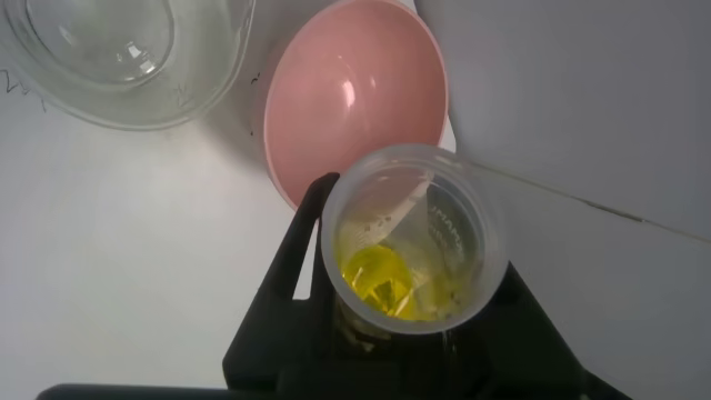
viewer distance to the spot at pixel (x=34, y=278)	8.5 in
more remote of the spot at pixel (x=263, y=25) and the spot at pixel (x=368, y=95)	the spot at pixel (x=368, y=95)
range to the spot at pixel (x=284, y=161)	10.0 in
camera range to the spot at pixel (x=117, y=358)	10.4 in
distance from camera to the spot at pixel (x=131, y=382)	11.0 in
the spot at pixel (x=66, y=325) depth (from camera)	9.3 in
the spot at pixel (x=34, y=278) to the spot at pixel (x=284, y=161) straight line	6.6 in
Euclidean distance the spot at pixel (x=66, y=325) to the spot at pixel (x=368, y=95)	10.5 in
